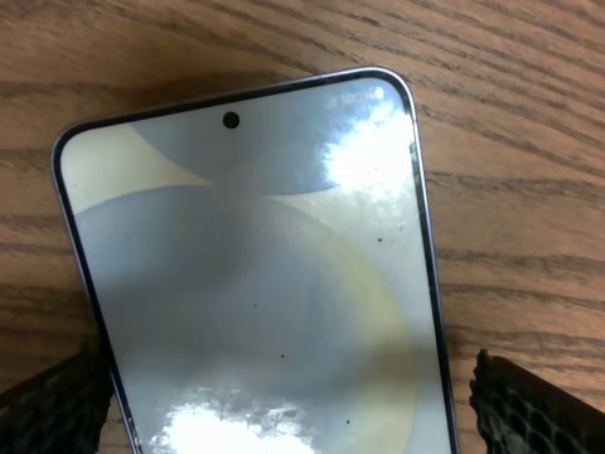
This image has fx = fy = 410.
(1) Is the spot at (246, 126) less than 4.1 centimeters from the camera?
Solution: no
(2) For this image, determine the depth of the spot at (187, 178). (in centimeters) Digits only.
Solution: 9
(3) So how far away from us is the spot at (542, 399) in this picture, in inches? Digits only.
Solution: 3
